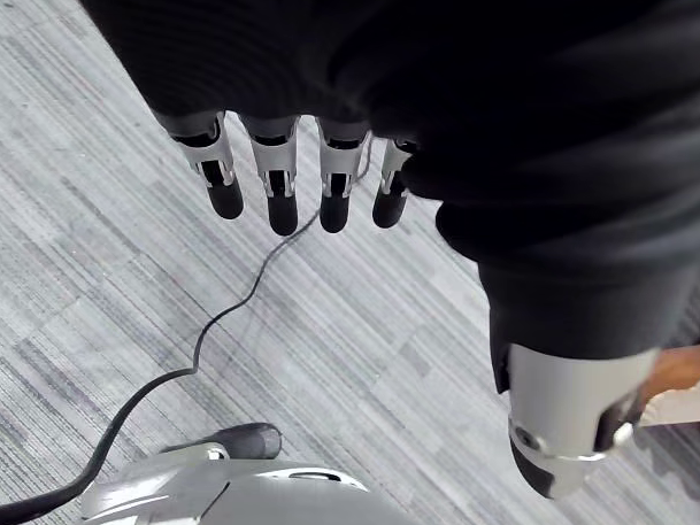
The point at <176, 103> sits 89 millimeters from the camera.
Of the point at <275, 89> and the point at <198, 226>, nearest the camera position is the point at <275, 89>.
In this image, the depth of the point at <460, 368> is roughly 688 millimeters.
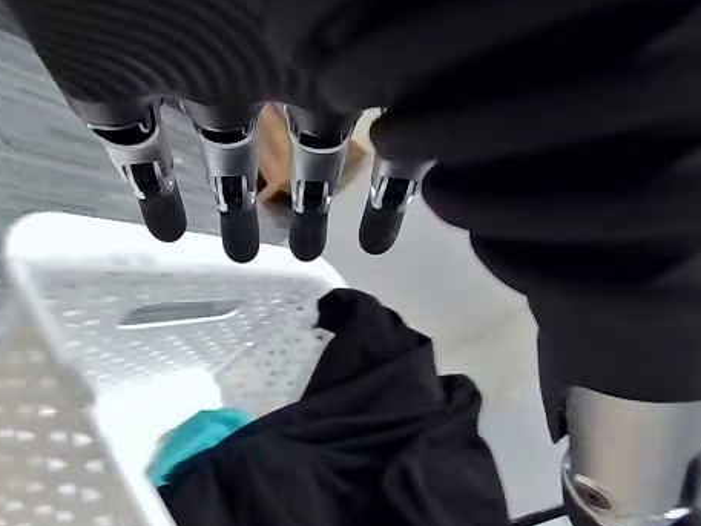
The point at <102, 26> sits 76 millimeters from the camera.
Of the point at <192, 0> and the point at <17, 46>, nearest the camera position is the point at <192, 0>.
In this image, the depth of the point at <121, 0> is roughly 70 millimeters.
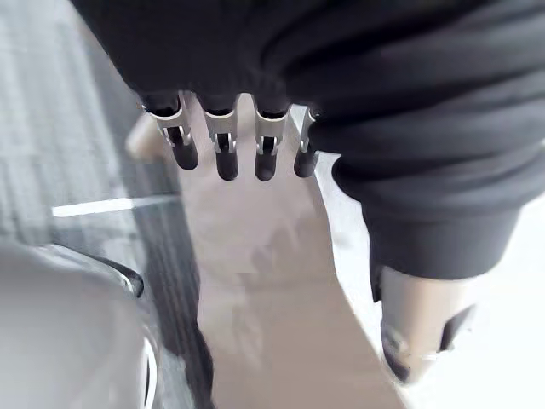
The point at <282, 129> sits 143 millimeters from the camera.
In this image, the depth of the point at <30, 177> is roughly 458 millimeters.
